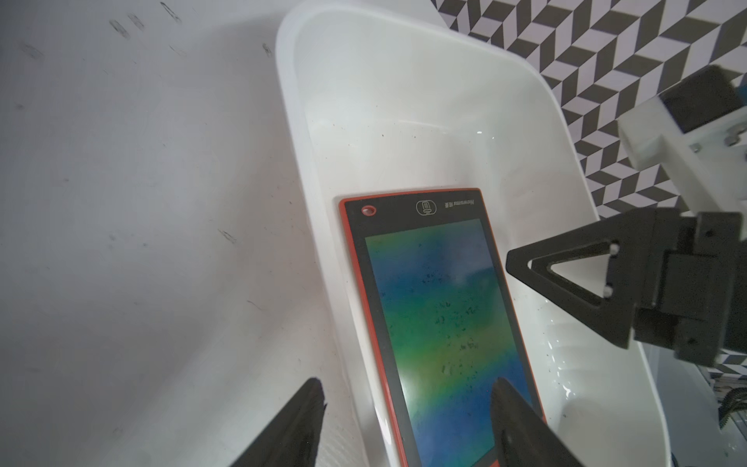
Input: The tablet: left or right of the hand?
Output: right
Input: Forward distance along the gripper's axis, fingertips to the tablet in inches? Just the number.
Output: 3.0
